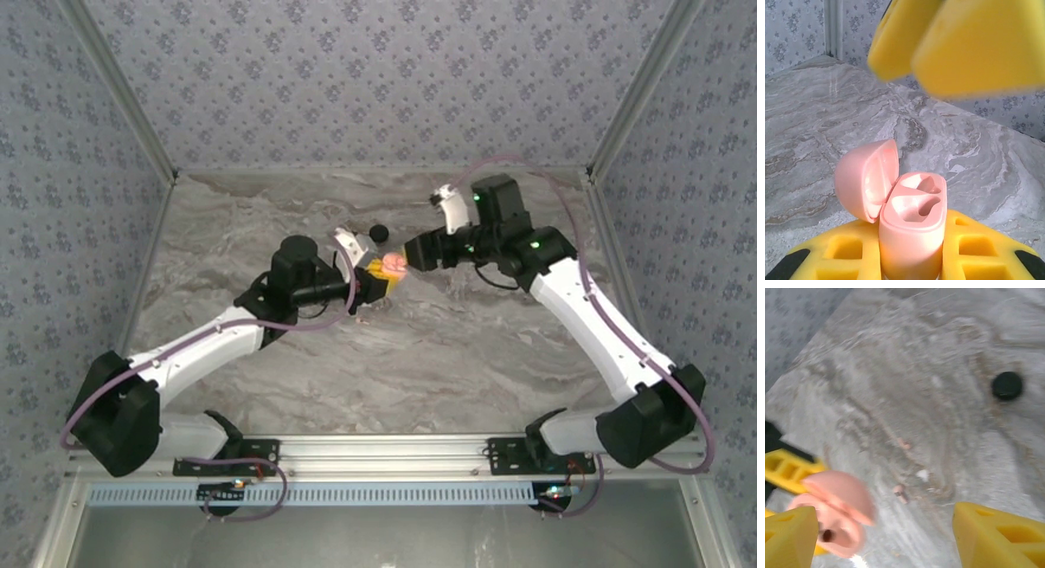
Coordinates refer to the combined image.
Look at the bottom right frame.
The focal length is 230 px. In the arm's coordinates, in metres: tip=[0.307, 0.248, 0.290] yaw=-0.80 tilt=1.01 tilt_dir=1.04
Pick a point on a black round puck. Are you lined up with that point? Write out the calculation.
Black round puck: at (1007, 385)
Spot straight below the gripper: (961, 539)
Gap right in the image ≈ 0.107 m
Gap up in the image ≈ 0.213 m
Image right, in the arm's axes = (cos(yaw), sin(yaw)) = (cos(-0.80), sin(-0.80)) = (0.697, -0.717)
Image up, in the arm's axes = (-sin(yaw), cos(yaw)) = (0.717, 0.697)
Move = gap right * image right + gap up * image up = 0.107 * (0.697, -0.717) + 0.213 * (0.717, 0.697) = (0.227, 0.072) m
Target = tip + move = (0.307, 0.248) + (0.227, 0.072) = (0.534, 0.320) m
Distance to move = sqrt(0.227^2 + 0.072^2) = 0.238 m
Lined up (within 0.02 m)? 0.238 >= 0.02, so no
